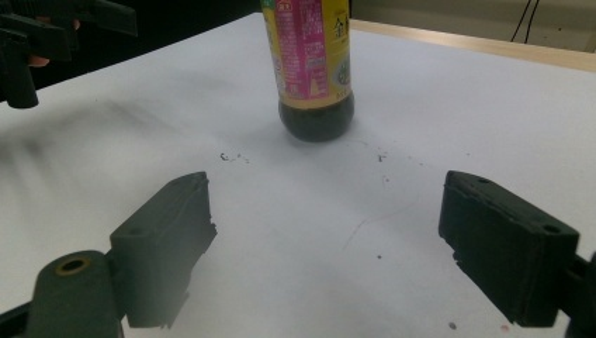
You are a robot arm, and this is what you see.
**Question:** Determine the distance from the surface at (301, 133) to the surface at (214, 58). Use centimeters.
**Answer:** My estimate is 27.7 centimeters.

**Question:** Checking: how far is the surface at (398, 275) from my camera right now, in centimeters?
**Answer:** Around 16.2 centimeters.

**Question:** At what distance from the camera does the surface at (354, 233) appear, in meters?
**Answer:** Roughly 0.187 meters from the viewpoint.

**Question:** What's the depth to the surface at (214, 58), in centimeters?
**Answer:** I'd say 45.7 centimeters.

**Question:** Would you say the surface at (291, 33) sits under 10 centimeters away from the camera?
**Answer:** nope

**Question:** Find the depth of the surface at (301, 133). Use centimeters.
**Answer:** 25.3 centimeters.

